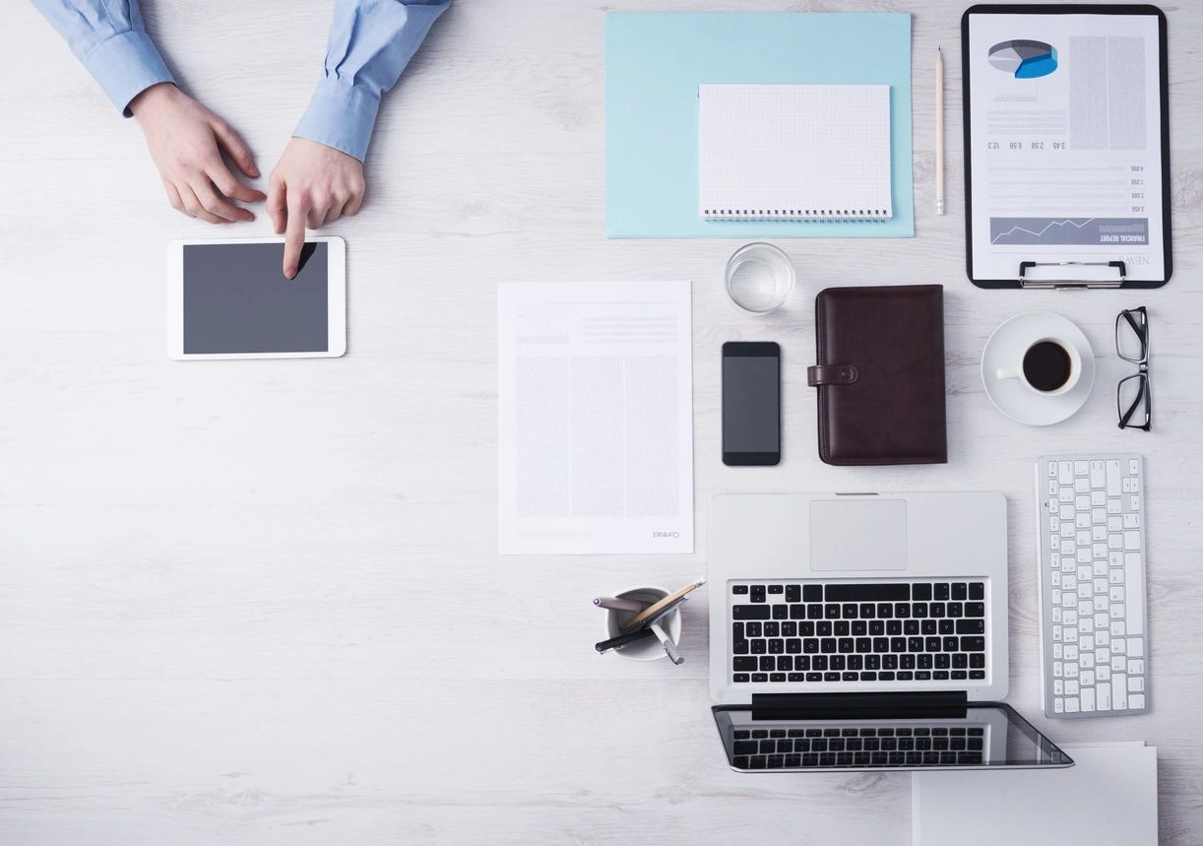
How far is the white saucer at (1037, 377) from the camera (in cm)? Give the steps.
Opposite edges: (980, 369), (1095, 369)
Real span parallel to the image plane ≈ 15.1 cm
Span in pixels = 1095 - 980 = 115 px
Focal length ≈ 700 px
Depth = focal length * real span / span in pixels = 700 * 15.1 / 115 = 91.9 cm
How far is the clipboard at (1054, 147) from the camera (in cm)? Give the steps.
Opposite edges: (1061, 5), (1061, 289)
Real span parallel to the image plane ≈ 37.9 cm
Span in pixels = 289 - 5 = 284 px
Depth = focal length * real span / span in pixels = 700 * 37.9 / 284 = 93.4 cm
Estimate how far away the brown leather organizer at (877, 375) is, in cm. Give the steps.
Opposite edges: (877, 286), (877, 465)
Real span parallel to the image plane ≈ 22.9 cm
Span in pixels = 465 - 286 = 179 px
Depth = focal length * real span / span in pixels = 700 * 22.9 / 179 = 89.6 cm
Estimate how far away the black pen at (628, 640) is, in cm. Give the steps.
Opposite edges: (596, 651), (651, 630)
Real span parallel to the image plane ≈ 7.1 cm
Span in pixels = sqrt((651 - 596)^2 + (651 - 630)^2) = 59 px
Depth = focal length * real span / span in pixels = 700 * 7.1 / 59 = 84.2 cm
